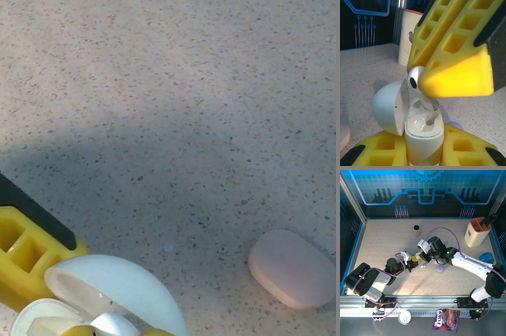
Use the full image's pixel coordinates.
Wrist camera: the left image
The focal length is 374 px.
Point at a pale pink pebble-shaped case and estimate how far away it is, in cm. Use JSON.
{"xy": [293, 269], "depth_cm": 24.7}
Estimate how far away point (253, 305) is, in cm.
26.4
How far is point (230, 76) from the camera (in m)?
0.347
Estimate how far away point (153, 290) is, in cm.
10.4
